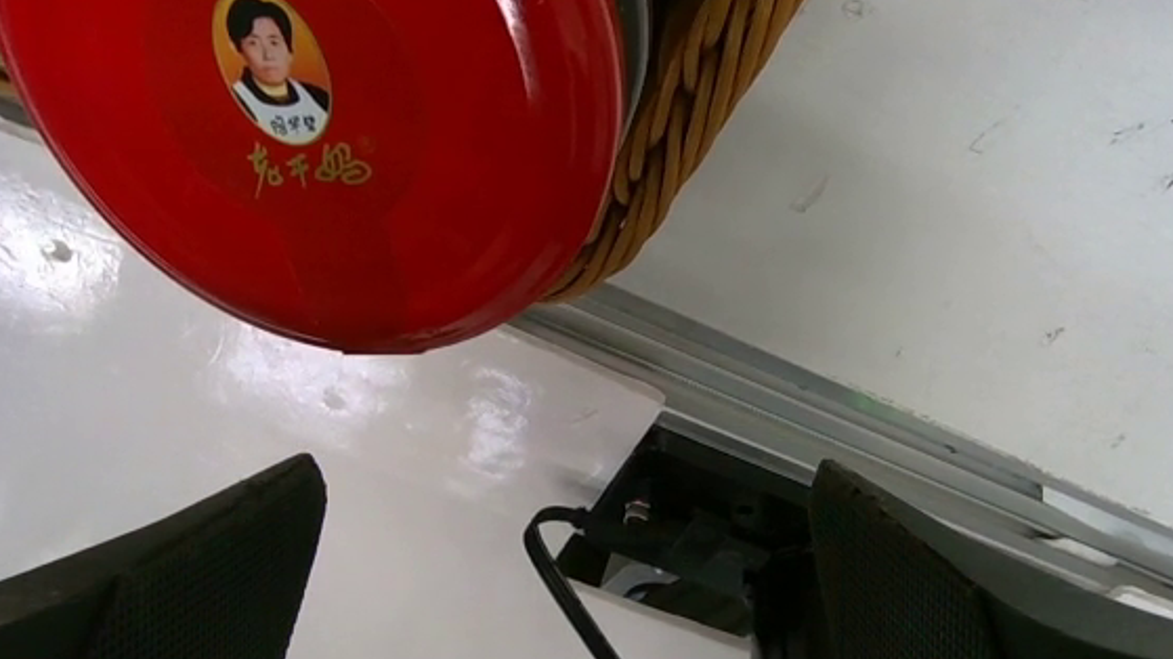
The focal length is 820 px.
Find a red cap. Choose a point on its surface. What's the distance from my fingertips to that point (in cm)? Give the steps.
Where the fingertips would meet: pixel (563, 475), depth ≈ 14.9 cm
Red cap: pixel (330, 87), depth ≈ 8.0 cm
Forward = object depth - fingertip depth = 8.0 - 14.9 = -6.9 cm
Right of the fingertips ≈ -2.0 cm
Down from the fingertips ≈ -4.6 cm
Total distance = √(forward² + right² + down²) = √((-6.9)² + (-2.0)² + (-4.6)²) = 8.5 cm
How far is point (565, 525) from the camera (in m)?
0.355
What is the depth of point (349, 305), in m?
0.097
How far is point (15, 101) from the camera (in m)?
0.258
